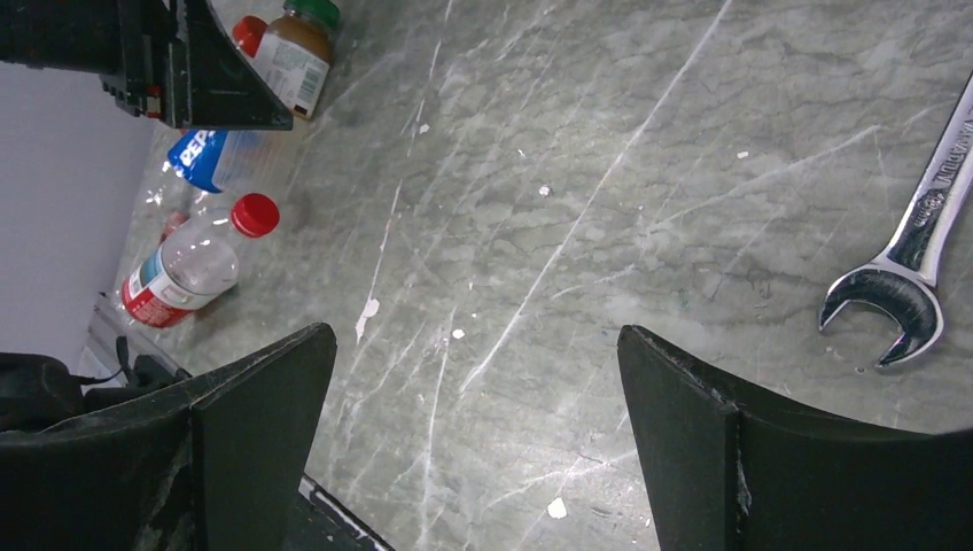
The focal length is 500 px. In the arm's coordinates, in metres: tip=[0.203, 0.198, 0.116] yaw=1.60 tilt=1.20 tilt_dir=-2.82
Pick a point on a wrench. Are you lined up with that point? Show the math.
Wrench: pixel (908, 251)
Where the gripper would land if lowered vertically: (621, 355)
Error right in the image ≈ 0.109 m
Error up in the image ≈ 0.031 m
Image right, in the arm's axes = (cos(yaw), sin(yaw)) = (cos(1.60), sin(1.60)) = (-0.029, 1.000)
Image up, in the arm's axes = (-sin(yaw), cos(yaw)) = (-1.000, -0.029)
Move = error right × image right + error up × image up = 0.109 × (-0.029, 1.000) + 0.031 × (-1.000, -0.029) = (-0.034, 0.108) m
Goal = tip + move = (0.203, 0.198) + (-0.034, 0.108) = (0.169, 0.306) m
Distance to move = √((-0.034)² + 0.108²) = 0.113 m
Lined up (within 0.02 m)? 0.113 ≥ 0.02, so no
